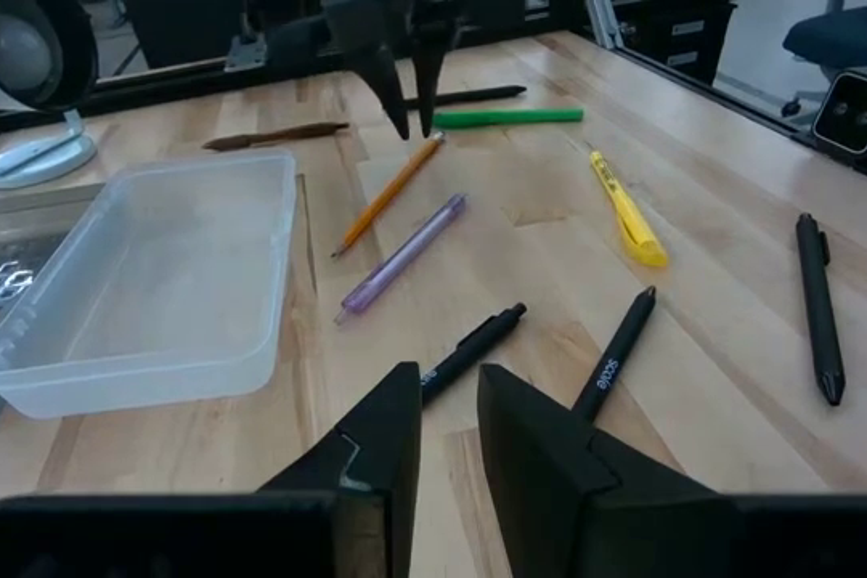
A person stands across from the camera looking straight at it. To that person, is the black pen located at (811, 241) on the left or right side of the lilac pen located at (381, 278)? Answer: left
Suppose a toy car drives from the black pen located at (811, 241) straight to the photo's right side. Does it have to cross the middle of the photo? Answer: no
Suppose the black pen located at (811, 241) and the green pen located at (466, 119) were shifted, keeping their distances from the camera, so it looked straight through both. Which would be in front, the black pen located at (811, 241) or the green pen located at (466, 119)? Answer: the black pen
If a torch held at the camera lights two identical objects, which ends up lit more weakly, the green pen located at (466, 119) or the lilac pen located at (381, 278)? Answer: the green pen
